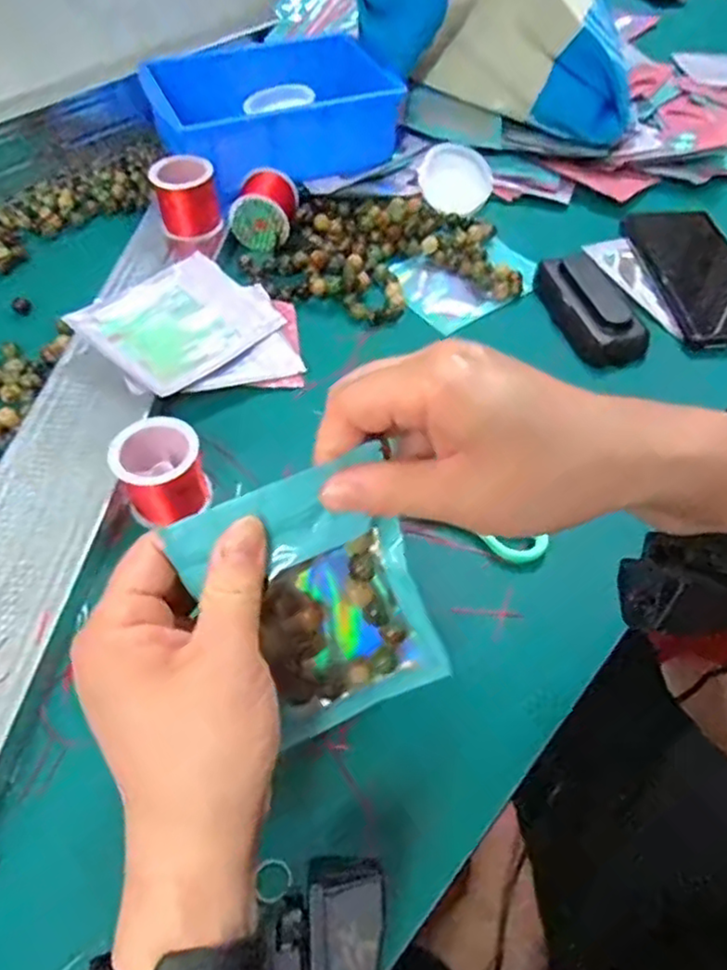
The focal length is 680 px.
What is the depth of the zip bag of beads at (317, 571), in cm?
27.4
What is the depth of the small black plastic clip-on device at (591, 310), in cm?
49.4
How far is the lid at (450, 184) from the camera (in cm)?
60.4
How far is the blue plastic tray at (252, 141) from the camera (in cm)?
59.7
